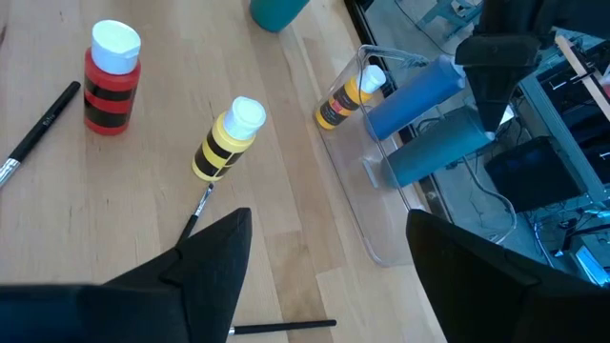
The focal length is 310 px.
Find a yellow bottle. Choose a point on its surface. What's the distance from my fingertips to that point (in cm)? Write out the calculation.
Where the fingertips would meet: pixel (333, 221), depth ≈ 10.9 cm
Yellow bottle: pixel (227, 138), depth ≈ 23.9 cm
Forward = object depth − fingertip depth = 23.9 − 10.9 = 13.0 cm
Right of the fingertips ≈ -7.0 cm
Down from the fingertips ≈ -4.2 cm
Straight-line distance = √(forward² + right² + down²) = √(13.0² + (-7.0)² + (-4.2)²) = 15.4 cm
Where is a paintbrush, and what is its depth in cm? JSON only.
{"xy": [196, 211], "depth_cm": 27.2}
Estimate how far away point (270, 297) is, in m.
0.280
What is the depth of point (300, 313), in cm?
29.0
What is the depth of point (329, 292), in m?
0.316
